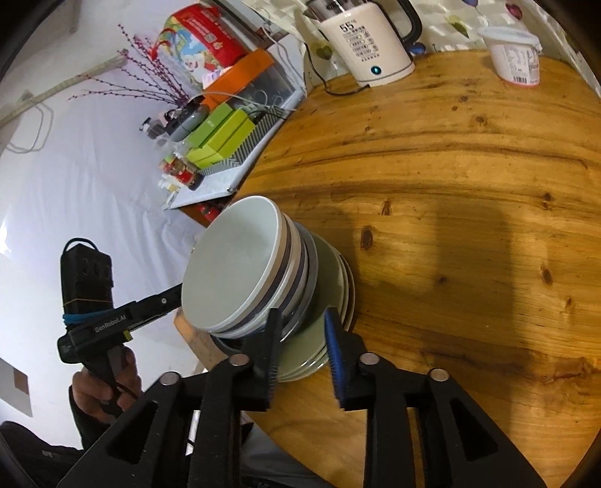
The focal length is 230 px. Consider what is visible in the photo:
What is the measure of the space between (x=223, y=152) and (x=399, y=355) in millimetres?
601

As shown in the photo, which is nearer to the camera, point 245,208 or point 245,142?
point 245,208

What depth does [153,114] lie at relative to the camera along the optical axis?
2.716 feet

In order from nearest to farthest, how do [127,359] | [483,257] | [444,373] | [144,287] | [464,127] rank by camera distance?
1. [444,373]
2. [483,257]
3. [127,359]
4. [464,127]
5. [144,287]

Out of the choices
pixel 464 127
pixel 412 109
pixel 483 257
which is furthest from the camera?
pixel 412 109

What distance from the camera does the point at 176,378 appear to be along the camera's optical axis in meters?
0.064

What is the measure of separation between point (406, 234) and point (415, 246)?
0.015 metres

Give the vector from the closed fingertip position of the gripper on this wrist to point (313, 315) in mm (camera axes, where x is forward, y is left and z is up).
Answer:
(46, -9, -11)

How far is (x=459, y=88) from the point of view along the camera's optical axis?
225mm

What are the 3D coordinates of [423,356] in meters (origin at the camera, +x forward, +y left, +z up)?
(0.139, -0.089, -0.073)

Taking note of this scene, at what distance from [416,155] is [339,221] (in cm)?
12.4

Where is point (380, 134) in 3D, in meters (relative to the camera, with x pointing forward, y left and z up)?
(0.281, -0.113, 0.170)

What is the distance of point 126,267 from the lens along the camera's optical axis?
929 mm

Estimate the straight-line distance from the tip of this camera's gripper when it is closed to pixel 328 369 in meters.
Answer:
0.082

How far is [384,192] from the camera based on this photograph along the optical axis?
232 millimetres

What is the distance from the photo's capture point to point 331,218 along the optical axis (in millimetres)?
263

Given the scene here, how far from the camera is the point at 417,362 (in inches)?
5.47

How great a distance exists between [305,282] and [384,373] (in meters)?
0.094

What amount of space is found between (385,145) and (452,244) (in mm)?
171

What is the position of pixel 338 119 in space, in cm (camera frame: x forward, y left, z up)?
(37.4, -7.1, 25.4)

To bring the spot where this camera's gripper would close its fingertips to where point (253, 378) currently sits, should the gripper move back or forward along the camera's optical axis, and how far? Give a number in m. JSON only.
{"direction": "back", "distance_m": 0.057}

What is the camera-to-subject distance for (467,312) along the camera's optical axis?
0.132 metres

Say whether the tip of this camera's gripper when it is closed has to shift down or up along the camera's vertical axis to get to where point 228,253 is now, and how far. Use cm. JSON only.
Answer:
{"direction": "up", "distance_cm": 3.8}

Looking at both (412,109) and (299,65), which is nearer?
(412,109)

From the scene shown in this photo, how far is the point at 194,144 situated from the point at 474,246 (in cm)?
66.0

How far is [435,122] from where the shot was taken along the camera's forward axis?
22.9cm

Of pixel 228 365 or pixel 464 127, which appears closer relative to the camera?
pixel 228 365
